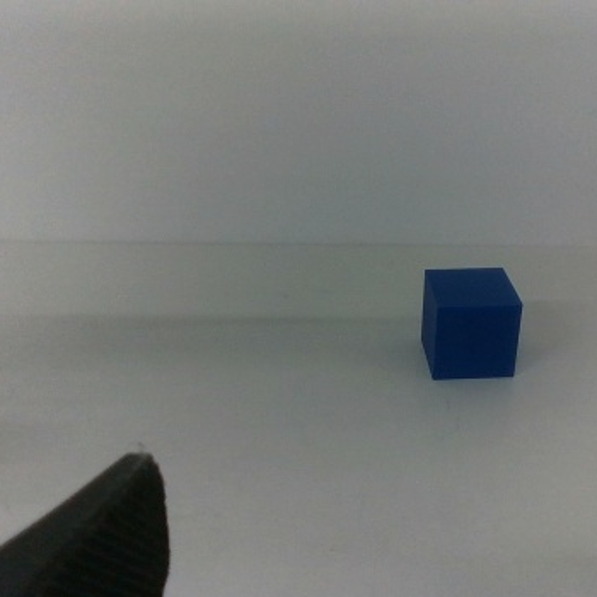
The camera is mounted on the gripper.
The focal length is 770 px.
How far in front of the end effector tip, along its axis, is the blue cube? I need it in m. approximately 0.322 m
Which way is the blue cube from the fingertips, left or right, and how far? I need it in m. right by 0.057 m
